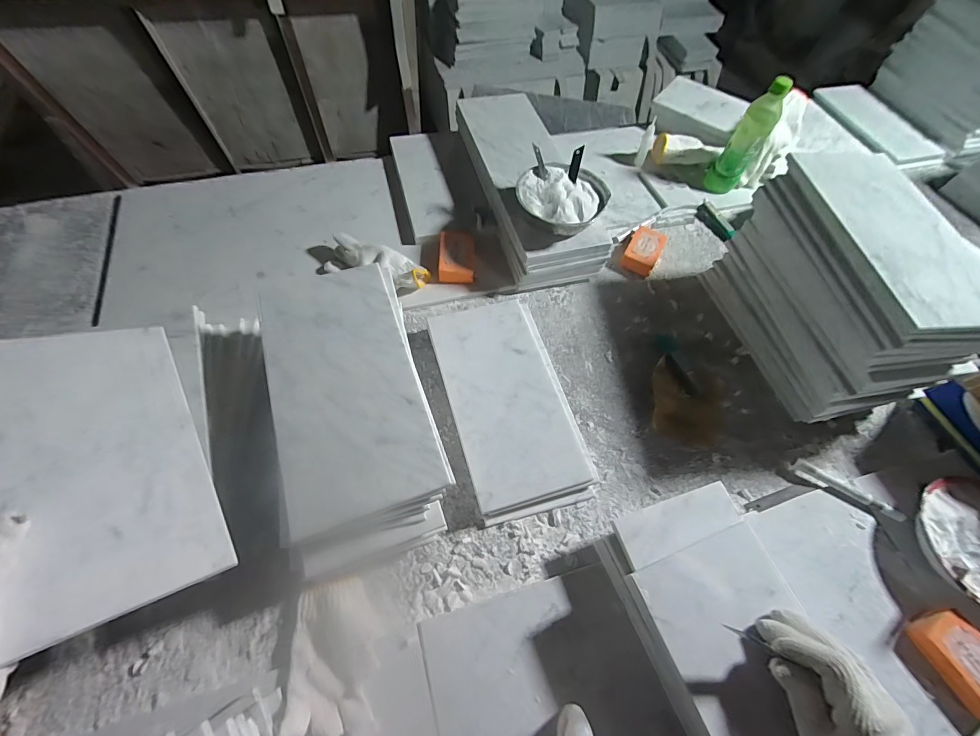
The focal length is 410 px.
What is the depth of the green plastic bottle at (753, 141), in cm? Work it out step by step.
Edges: (789, 76), (712, 193)
Actual size ≈ 27.4 cm
Size in the image = √((789 - 712)² + (193 - 76)²) = 140 px
Depth = focal length · actual size / size in the image = 410 · 27.4 / 140 = 80.2 cm
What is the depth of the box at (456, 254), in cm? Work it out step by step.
Edges: (456, 231), (456, 284)
Actual size ≈ 9.3 cm
Size in the image = 284 - 231 = 53 px
Depth = focal length · actual size / size in the image = 410 · 9.3 / 53 = 71.9 cm
